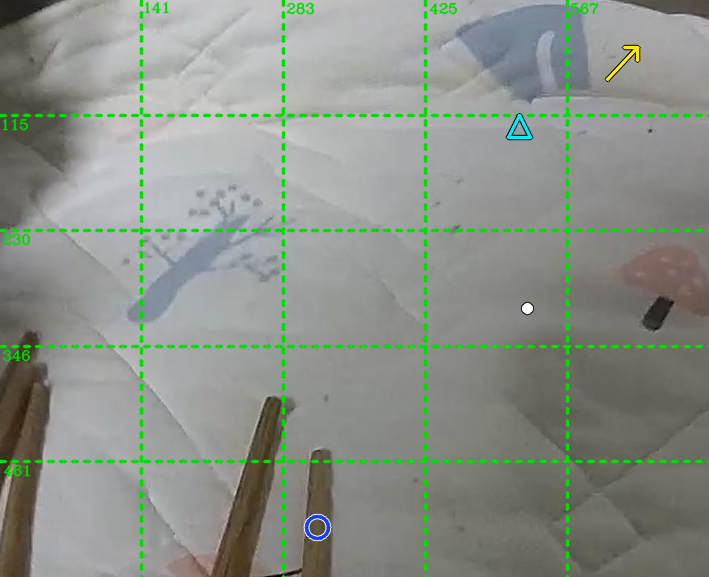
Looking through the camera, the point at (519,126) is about 8.3 inches away.
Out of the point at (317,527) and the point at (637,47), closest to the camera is the point at (317,527).
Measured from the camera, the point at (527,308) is 6.5 inches away.
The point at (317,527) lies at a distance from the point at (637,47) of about 7.9 inches.
